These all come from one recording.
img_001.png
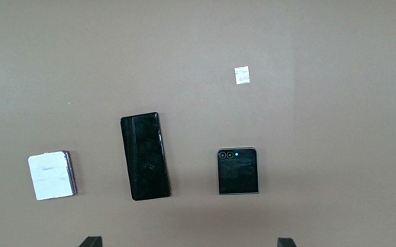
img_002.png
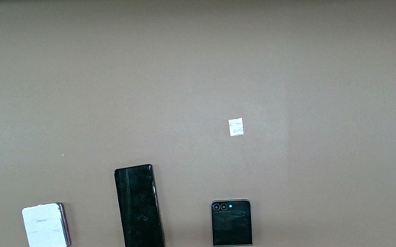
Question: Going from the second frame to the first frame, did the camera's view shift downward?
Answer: Yes.

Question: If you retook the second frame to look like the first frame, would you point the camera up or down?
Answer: Down.

